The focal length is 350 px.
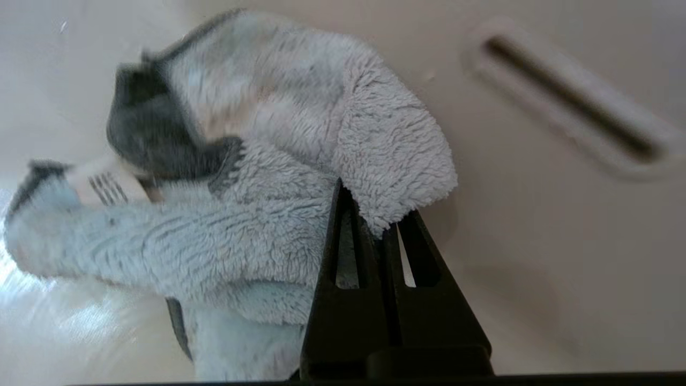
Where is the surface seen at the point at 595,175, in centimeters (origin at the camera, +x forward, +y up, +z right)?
(10.0, 0.6, 7.3)

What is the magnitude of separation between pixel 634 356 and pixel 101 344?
0.203 metres

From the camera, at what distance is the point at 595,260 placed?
0.113m

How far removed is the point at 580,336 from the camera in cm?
13.0

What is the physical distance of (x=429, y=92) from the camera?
11.6 centimetres

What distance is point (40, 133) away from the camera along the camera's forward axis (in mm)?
158

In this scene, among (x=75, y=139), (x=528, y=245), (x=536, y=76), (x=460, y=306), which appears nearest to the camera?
(x=460, y=306)

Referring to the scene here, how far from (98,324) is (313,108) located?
0.128 meters

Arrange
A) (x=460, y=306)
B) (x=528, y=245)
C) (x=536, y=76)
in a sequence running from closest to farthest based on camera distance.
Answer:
(x=460, y=306)
(x=536, y=76)
(x=528, y=245)

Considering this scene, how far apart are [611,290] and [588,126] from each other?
0.059 meters

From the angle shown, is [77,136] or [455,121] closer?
[455,121]

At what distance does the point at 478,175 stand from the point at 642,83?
51mm

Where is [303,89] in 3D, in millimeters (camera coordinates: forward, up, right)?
(127, 39, -15)

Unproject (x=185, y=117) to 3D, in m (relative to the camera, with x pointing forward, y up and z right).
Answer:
(0.143, 0.032, -0.066)

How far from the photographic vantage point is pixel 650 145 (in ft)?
0.292

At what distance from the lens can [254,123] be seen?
134mm

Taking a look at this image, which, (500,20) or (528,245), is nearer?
(500,20)

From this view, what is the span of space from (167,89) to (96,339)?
0.355 ft

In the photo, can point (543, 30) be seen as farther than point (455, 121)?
No

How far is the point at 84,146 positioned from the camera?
161 millimetres

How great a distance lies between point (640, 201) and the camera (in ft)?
0.317

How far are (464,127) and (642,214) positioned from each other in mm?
56

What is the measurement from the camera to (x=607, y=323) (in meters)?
0.121
